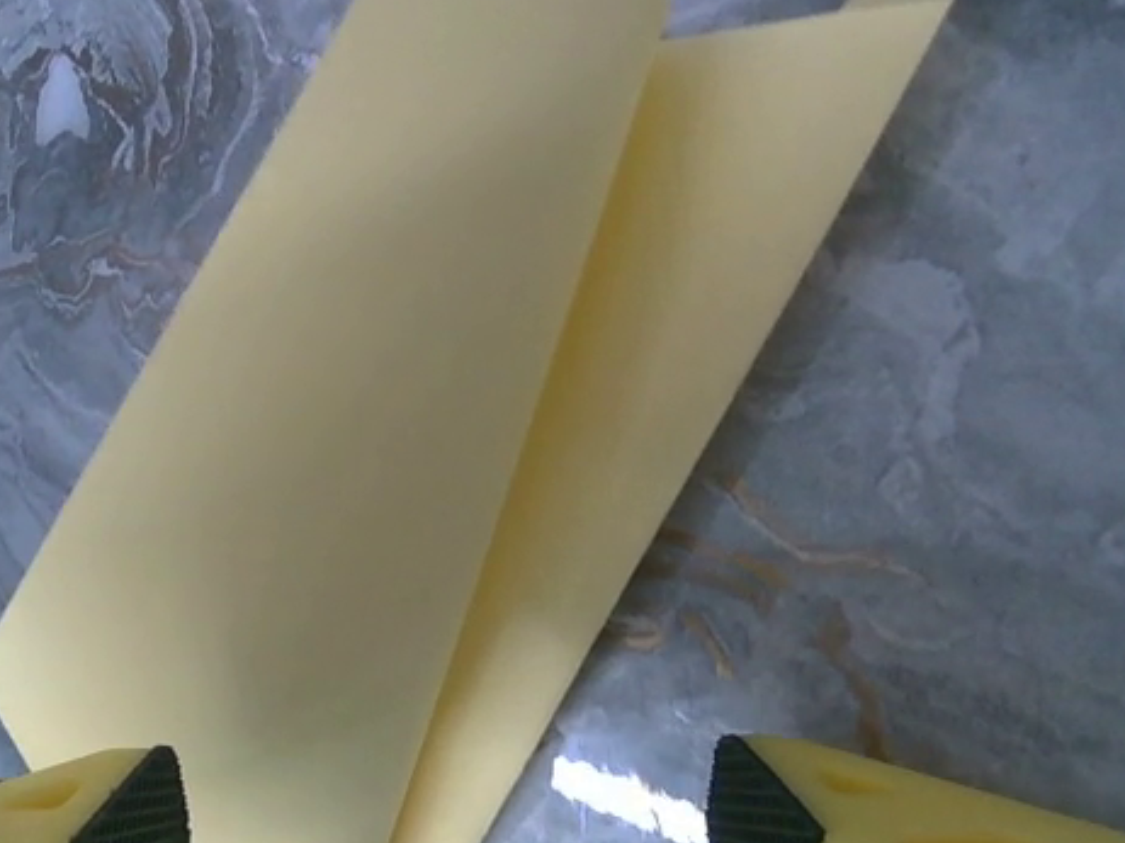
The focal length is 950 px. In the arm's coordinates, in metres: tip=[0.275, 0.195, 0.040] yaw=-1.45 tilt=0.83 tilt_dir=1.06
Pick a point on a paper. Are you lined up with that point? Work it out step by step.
Paper: at (477, 312)
Spot straight below the gripper: (598, 721)
Offset right in the picture ≈ 0.001 m
Offset up in the picture ≈ 0.047 m
Picture right, in the arm's axes = (cos(yaw), sin(yaw)) = (cos(-1.45), sin(-1.45)) = (0.121, -0.993)
Picture up, in the arm's axes = (-sin(yaw), cos(yaw)) = (0.993, 0.121)
Move = offset right × picture right + offset up × picture up = 0.001 × (0.121, -0.993) + 0.047 × (0.993, 0.121) = (0.047, 0.005) m
Goal = tip + move = (0.275, 0.195) + (0.047, 0.005) = (0.322, 0.200) m
Length of the move = √(0.047² + 0.005²) = 0.047 m
Lined up (within 0.02 m)? 0.047 ≥ 0.02, so no
